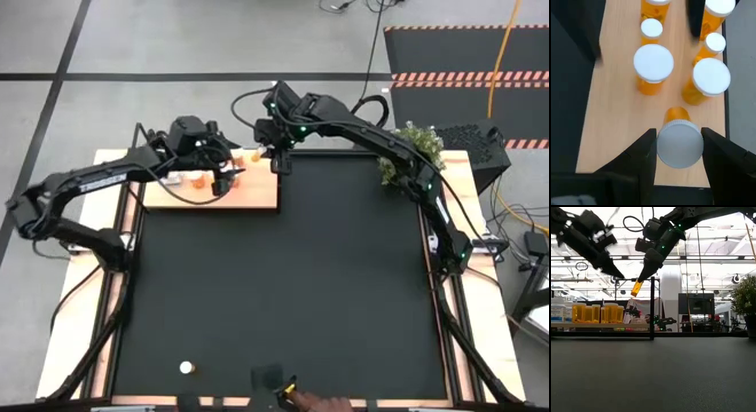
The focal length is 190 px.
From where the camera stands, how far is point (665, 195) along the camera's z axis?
0.896 feet

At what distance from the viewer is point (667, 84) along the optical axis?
0.891 ft

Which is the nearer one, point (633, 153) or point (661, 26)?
point (633, 153)

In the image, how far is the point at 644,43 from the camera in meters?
0.239

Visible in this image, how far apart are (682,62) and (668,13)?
0.298 ft

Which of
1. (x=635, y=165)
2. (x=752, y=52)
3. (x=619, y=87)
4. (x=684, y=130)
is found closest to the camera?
(x=635, y=165)

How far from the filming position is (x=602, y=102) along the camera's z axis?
10.02 inches

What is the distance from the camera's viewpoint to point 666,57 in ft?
0.680

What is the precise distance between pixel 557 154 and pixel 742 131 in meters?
1.193

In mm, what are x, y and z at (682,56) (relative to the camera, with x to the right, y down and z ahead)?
(45, -72, 287)

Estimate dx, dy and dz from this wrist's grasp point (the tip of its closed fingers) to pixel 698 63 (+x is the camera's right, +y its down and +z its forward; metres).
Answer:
(0.039, -0.064, 0.104)

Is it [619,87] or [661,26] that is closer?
[661,26]

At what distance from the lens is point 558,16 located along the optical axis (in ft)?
0.338

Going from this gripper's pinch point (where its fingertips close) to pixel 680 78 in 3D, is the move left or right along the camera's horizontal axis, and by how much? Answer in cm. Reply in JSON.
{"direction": "right", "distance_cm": 2.6}

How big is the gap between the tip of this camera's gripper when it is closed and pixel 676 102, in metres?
0.159

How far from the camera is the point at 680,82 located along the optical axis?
0.901 feet

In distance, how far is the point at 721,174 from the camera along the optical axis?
0.075 meters

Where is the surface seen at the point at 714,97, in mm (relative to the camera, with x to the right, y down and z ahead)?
(91, -7, 272)

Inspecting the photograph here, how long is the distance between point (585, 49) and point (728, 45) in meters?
1.449

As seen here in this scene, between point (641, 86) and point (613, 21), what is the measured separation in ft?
0.399

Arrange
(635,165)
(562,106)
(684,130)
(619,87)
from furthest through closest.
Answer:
1. (562,106)
2. (619,87)
3. (684,130)
4. (635,165)

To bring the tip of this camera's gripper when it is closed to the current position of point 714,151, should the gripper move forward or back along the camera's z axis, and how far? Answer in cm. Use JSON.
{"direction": "back", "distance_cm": 2.7}

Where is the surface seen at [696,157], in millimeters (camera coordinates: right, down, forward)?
(23, 30, 99)

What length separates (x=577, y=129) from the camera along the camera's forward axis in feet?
0.929

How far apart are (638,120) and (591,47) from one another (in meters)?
0.154

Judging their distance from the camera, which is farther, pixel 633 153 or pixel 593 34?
pixel 593 34

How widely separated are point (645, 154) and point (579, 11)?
88 mm
